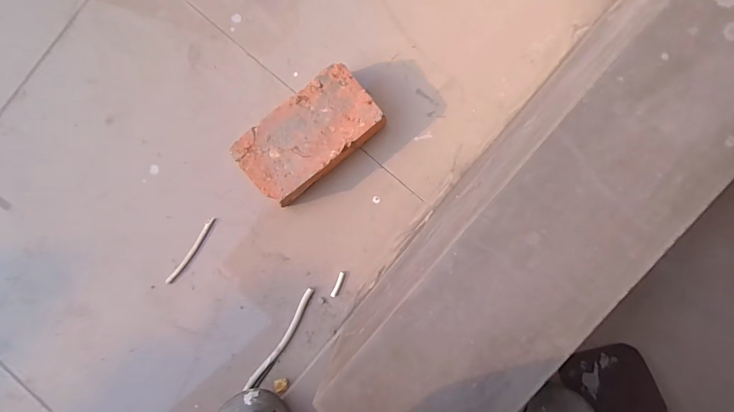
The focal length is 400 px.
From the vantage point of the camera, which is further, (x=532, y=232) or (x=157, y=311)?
(x=157, y=311)

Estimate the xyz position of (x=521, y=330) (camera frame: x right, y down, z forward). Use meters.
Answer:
(0.126, 0.102, 0.326)

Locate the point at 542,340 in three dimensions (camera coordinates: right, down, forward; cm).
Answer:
(14.2, 10.9, 32.3)

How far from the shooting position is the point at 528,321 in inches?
12.80

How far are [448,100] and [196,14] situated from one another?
395mm

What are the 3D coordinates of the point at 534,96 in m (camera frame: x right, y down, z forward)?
(0.226, -0.148, 0.540)

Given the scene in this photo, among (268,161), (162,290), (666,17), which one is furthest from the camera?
(162,290)

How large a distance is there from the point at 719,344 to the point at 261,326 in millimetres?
604

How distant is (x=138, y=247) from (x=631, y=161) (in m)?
0.60

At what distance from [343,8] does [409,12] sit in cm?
9.6

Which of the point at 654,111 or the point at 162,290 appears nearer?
the point at 654,111

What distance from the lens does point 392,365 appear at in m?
0.33

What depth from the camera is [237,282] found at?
0.57 meters

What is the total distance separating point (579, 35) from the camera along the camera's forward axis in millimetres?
538

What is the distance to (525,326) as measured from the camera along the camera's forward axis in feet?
1.07

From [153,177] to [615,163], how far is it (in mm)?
577

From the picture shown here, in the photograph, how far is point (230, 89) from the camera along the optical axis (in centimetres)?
58.2

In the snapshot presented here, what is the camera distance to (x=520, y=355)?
32.5 centimetres

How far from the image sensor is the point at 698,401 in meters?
0.52

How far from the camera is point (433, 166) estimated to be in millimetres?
556

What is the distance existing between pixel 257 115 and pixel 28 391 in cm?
50.9

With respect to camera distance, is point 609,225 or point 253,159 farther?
point 253,159

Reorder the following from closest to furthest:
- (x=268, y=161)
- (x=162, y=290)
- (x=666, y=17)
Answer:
1. (x=666, y=17)
2. (x=268, y=161)
3. (x=162, y=290)
